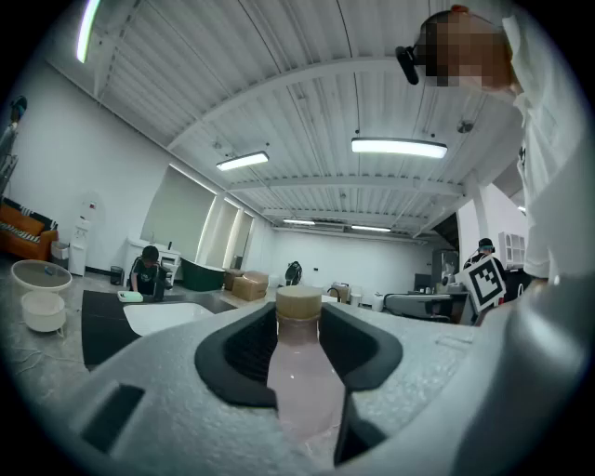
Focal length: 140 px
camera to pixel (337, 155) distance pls Approximately 210.7 cm
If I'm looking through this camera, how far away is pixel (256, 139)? Approximately 202.9 cm
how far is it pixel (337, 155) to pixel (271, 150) Approximately 114.2 cm
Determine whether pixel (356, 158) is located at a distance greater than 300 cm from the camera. No
